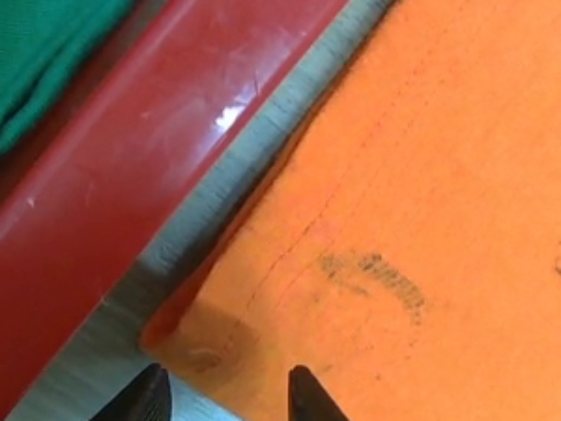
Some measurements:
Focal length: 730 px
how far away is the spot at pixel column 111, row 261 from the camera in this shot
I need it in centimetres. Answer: 8 centimetres.
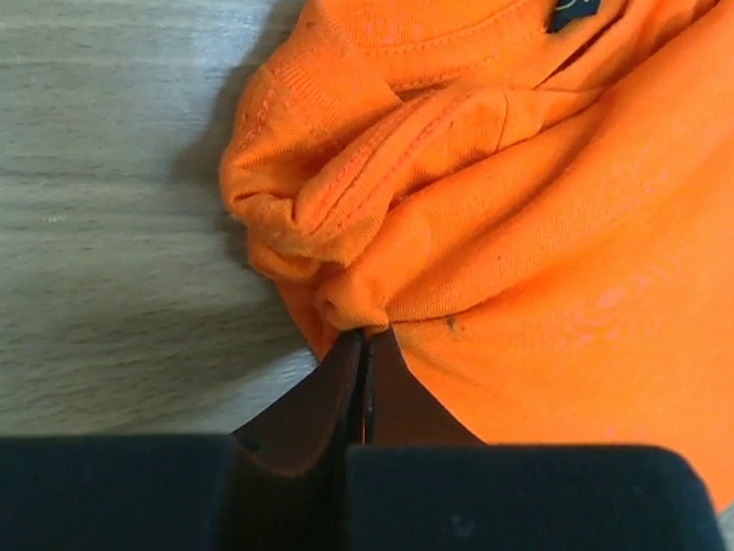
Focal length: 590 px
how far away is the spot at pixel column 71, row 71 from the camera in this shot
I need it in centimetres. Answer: 11 centimetres.
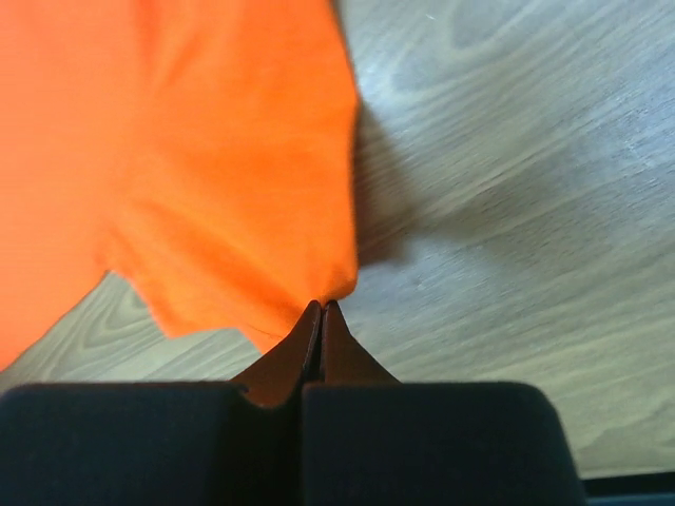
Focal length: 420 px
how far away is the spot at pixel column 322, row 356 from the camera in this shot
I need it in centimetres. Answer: 9 centimetres.
